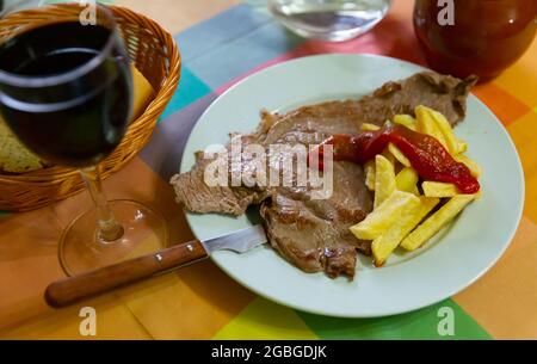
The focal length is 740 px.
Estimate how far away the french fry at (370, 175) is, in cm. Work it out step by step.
Edge pixels: (370, 160), (371, 191)
Actual span: about 2.3 cm
Span in pixels = sqrt((371 - 370)^2 + (191 - 160)^2) = 31 px
Depth = focal length * actual span / span in pixels = 740 * 2.3 / 31 = 54.9 cm
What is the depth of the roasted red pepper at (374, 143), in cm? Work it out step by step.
Edge pixels: (318, 150), (477, 178)
Actual span: about 11.9 cm
Span in pixels = sqrt((477 - 318)^2 + (178 - 150)^2) = 161 px
Depth = focal length * actual span / span in pixels = 740 * 11.9 / 161 = 54.7 cm
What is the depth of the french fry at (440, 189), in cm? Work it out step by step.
Edge pixels: (421, 188), (458, 190)
Actual span: about 2.6 cm
Span in pixels = sqrt((458 - 421)^2 + (190 - 188)^2) = 37 px
Depth = focal length * actual span / span in pixels = 740 * 2.6 / 37 = 52.0 cm
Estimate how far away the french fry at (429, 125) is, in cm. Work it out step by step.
Edge pixels: (427, 107), (447, 150)
Actual span: about 3.7 cm
Span in pixels = sqrt((447 - 427)^2 + (150 - 107)^2) = 47 px
Depth = focal length * actual span / span in pixels = 740 * 3.7 / 47 = 58.3 cm
